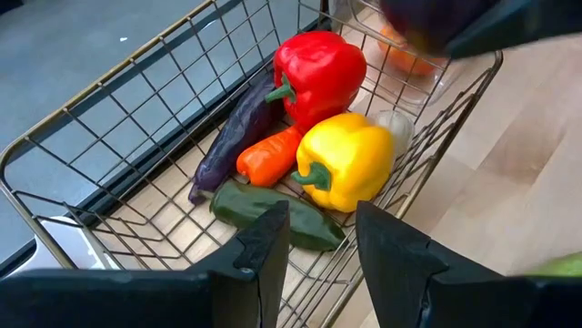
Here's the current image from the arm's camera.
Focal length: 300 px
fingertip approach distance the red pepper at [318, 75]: 159 mm
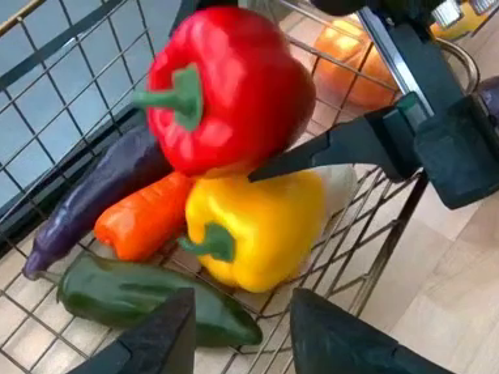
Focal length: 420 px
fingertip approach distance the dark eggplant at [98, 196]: 183 mm
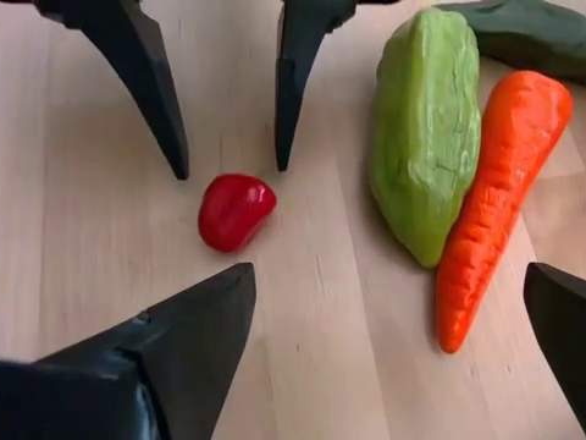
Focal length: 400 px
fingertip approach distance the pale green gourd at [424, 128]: 77 mm
